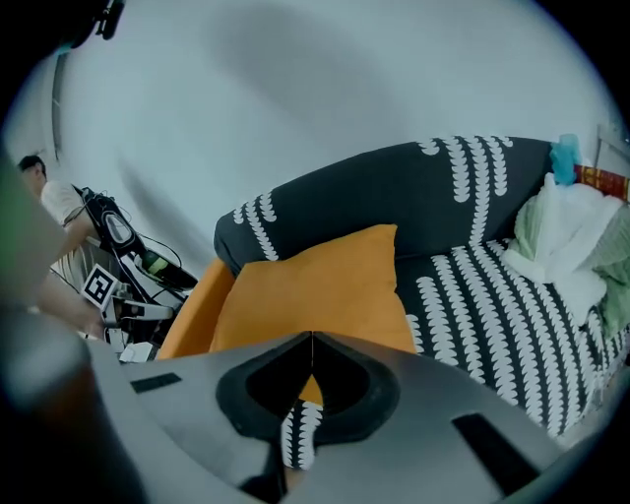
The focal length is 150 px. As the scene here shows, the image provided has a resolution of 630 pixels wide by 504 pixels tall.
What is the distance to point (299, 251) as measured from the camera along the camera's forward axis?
462 millimetres

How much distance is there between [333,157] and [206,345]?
710 millimetres

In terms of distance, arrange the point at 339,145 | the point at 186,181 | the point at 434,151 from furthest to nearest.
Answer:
the point at 186,181
the point at 339,145
the point at 434,151

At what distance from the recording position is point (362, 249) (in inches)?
10.45

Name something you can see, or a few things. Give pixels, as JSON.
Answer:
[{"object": "orange pillow", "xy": [316, 286]}, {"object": "person", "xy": [59, 207]}]

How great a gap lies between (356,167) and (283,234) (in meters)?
0.279

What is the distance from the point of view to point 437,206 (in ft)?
0.950

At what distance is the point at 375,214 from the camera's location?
0.345 metres

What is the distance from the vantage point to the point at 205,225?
0.589 meters

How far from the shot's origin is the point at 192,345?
0.360 metres

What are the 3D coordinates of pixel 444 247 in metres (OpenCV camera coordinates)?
(0.351, -0.021, 0.337)

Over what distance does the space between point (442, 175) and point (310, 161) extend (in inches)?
12.90

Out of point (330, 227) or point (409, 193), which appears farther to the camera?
point (330, 227)

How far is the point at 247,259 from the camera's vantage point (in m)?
0.542

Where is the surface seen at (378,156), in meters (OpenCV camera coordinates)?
(0.141, -0.227, 0.290)

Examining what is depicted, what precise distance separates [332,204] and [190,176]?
0.561 m

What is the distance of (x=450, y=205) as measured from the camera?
0.277 m

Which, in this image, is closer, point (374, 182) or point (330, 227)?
point (374, 182)
